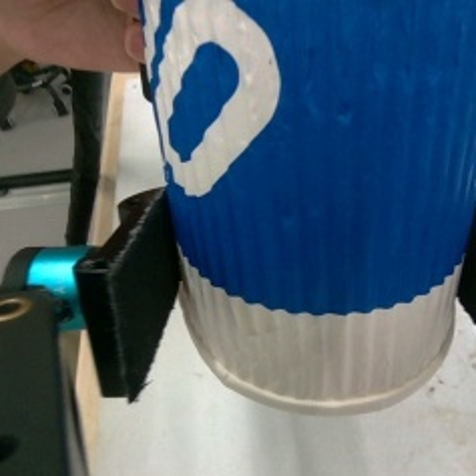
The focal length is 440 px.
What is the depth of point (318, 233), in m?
0.074
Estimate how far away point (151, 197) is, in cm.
9.8
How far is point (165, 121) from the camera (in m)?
0.079
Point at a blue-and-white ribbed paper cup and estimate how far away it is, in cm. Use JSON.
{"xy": [324, 97], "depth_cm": 6.3}
